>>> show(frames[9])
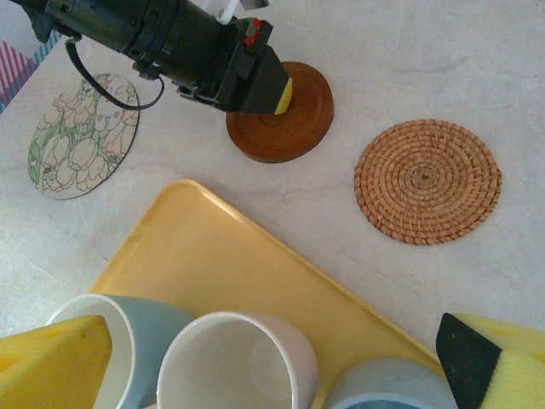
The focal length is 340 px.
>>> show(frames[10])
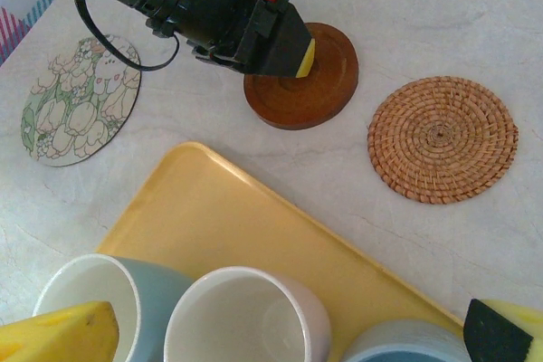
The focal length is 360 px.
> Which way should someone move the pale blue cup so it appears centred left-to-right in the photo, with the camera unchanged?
left
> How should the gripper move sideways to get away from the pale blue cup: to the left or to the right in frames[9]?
right
